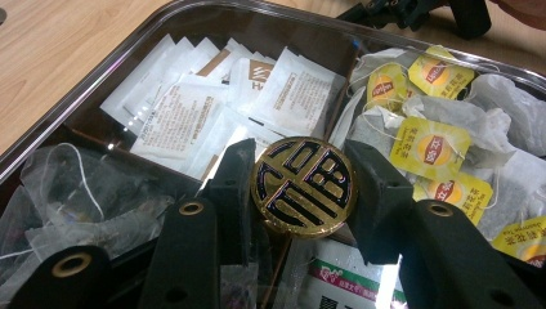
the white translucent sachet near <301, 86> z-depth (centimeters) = 18.9
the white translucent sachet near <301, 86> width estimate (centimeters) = 4.3
